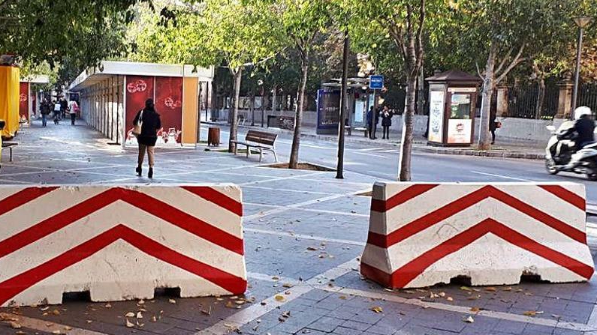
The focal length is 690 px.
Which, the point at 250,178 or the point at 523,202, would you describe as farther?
the point at 250,178

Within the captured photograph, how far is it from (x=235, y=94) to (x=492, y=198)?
57.9ft

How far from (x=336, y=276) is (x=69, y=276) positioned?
256cm

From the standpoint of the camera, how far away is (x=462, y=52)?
2832cm

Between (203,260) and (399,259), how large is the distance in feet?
6.03

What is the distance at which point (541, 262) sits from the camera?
6902 mm

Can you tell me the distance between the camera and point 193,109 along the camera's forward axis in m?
24.9

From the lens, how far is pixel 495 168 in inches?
830

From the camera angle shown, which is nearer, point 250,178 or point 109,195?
point 109,195

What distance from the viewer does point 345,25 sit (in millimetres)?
13551

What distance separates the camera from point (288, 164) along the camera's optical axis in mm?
19171

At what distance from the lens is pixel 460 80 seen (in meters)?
29.4

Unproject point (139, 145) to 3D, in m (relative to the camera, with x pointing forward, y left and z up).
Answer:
(15.18, 3.53, 0.50)

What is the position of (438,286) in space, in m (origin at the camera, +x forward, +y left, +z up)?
(6.62, -1.35, -1.15)

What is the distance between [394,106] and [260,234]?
129 feet

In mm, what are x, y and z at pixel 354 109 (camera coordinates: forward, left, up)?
(47872, -3919, 4077)

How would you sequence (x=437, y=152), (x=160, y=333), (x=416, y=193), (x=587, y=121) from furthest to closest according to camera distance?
(x=437, y=152) → (x=587, y=121) → (x=416, y=193) → (x=160, y=333)

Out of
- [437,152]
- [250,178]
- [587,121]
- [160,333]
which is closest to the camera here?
[160,333]

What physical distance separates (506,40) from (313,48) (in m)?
7.38

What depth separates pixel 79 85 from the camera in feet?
144

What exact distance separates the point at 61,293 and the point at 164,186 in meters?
1.23

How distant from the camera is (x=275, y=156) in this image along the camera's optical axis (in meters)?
20.9
